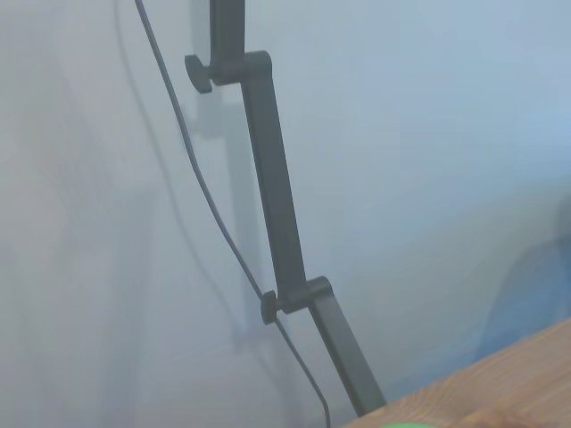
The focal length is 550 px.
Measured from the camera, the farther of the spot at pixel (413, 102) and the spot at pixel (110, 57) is the spot at pixel (413, 102).
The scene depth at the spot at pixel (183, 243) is 656 mm.
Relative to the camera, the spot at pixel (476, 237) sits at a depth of 899 mm.
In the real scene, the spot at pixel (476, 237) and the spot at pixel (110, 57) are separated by 628 mm, point to point.
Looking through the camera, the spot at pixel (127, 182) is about 603 mm away.
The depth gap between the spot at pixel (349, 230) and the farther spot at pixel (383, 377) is 127 mm.
